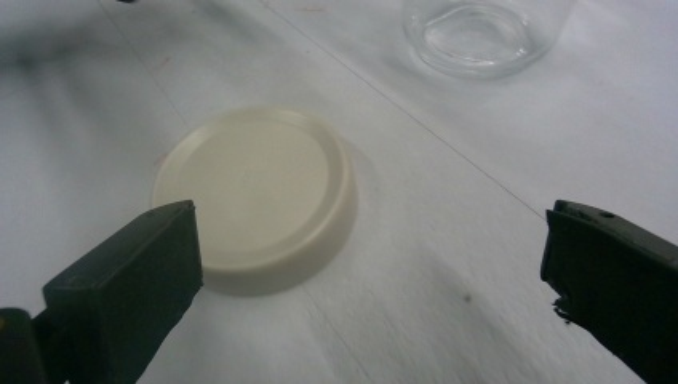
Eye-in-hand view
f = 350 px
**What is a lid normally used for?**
A lid is used to cover and close a container.

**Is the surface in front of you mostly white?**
Yes, it's mostly white.

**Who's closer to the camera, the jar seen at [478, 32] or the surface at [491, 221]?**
The surface at [491, 221].

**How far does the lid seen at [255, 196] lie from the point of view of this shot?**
Around 13.4 centimetres.

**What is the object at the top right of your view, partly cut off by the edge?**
A clear, see-through container

